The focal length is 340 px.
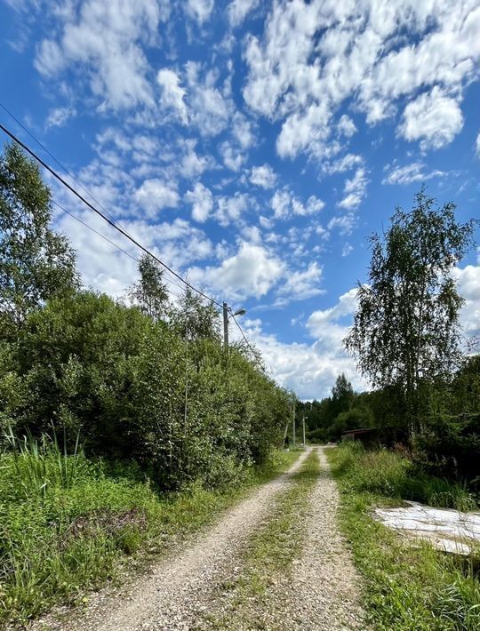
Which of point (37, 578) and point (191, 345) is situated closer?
point (37, 578)

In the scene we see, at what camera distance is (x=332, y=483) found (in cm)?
1215

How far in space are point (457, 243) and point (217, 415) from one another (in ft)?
39.3

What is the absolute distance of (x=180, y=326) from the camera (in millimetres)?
10508

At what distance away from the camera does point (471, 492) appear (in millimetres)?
8281

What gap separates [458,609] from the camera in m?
3.14

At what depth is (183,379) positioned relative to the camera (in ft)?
30.0

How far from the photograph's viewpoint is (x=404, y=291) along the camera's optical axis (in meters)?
14.8

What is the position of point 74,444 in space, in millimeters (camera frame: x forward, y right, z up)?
(9531, -4603, -3591)

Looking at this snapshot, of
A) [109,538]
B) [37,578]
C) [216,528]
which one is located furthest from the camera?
[216,528]

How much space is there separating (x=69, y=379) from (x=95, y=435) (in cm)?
177

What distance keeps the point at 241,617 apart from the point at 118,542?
2.66m

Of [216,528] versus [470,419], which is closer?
[216,528]

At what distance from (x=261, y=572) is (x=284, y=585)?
1.53ft

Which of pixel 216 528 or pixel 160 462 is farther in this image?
pixel 160 462

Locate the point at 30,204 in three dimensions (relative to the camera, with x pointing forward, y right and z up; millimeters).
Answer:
(14461, -8818, 4662)

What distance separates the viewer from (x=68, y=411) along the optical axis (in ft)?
31.1

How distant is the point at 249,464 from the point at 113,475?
6502 millimetres

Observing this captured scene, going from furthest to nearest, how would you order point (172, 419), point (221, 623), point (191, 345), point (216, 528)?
1. point (191, 345)
2. point (172, 419)
3. point (216, 528)
4. point (221, 623)

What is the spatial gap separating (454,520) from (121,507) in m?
6.18

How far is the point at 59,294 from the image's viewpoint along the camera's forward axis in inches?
559

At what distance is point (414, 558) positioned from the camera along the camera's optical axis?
4465mm

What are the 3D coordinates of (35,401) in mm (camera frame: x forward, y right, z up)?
(9719, -5800, -2428)
